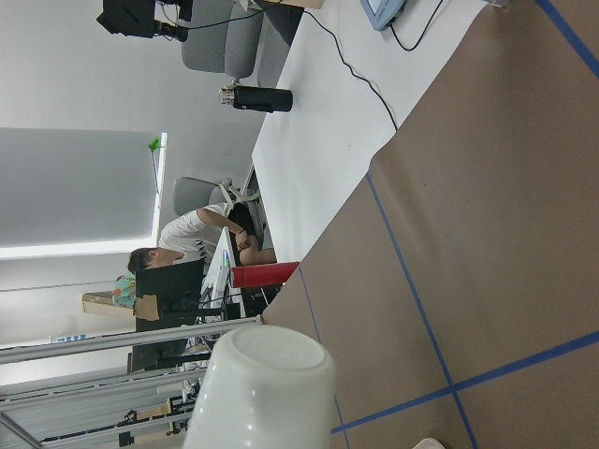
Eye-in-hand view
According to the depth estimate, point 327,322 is 1.00m from the camera.
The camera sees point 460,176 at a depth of 0.60m.
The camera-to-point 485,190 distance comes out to 0.56m.
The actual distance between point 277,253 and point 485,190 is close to 1.06m.
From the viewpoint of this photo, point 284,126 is 1.44m away.
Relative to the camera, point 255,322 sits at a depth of 1.41m.
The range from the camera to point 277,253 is 1.56m.
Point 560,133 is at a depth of 0.47m.
